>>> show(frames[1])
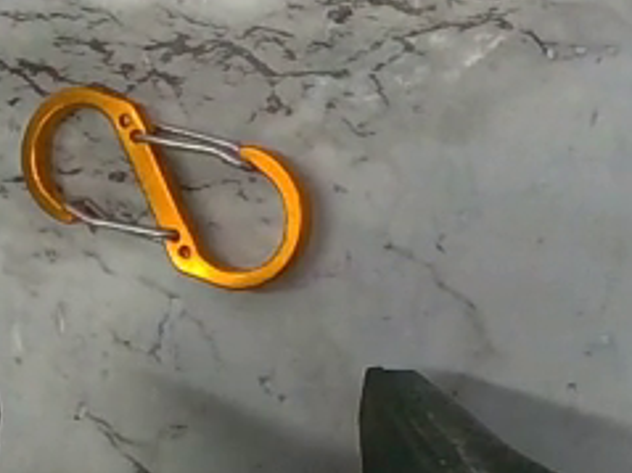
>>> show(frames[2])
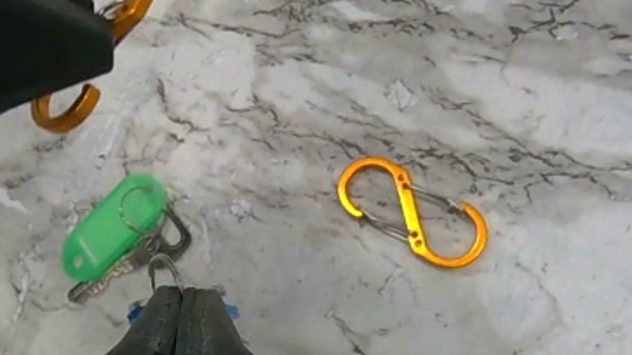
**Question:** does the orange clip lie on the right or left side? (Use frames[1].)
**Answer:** Left

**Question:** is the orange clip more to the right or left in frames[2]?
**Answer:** Right

